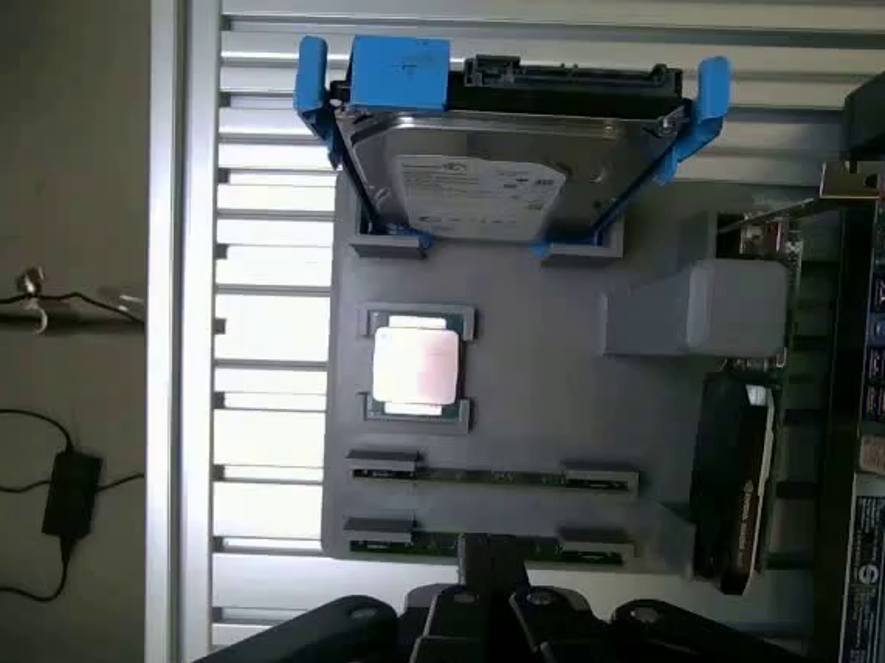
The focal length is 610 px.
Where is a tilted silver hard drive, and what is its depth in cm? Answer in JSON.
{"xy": [481, 178], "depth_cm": 21.4}
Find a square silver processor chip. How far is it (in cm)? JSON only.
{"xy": [416, 366], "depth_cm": 30.5}
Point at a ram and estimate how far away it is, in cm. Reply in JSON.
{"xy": [437, 541], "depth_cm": 31.6}
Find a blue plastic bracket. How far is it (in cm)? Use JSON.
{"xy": [318, 79], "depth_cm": 16.5}
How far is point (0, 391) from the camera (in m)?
1.168
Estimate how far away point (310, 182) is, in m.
0.325
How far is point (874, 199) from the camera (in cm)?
19.6
